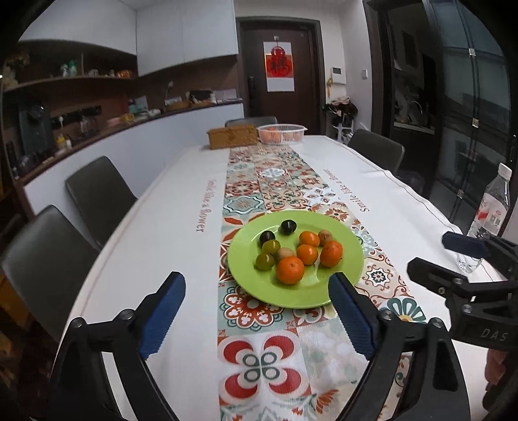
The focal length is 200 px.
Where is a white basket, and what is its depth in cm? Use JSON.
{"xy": [270, 133], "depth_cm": 95.7}
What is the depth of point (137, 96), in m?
1.646
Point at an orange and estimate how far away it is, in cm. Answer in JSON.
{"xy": [290, 268], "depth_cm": 26.1}
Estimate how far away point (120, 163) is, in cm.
107.5
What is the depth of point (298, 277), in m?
0.260
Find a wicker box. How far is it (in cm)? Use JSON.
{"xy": [234, 136], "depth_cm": 96.2}
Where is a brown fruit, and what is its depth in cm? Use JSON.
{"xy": [324, 235], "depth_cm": 32.0}
